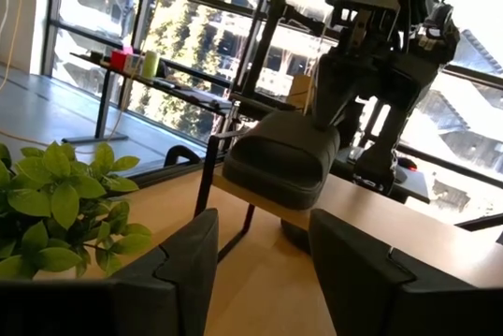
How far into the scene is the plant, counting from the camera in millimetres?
It's 191mm away.
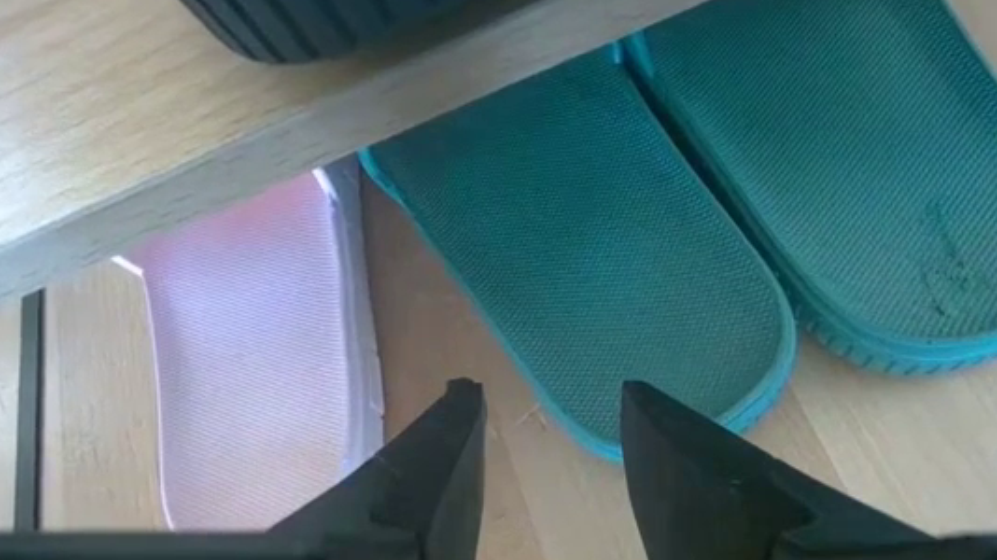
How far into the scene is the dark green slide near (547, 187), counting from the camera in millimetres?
It's 214mm away.
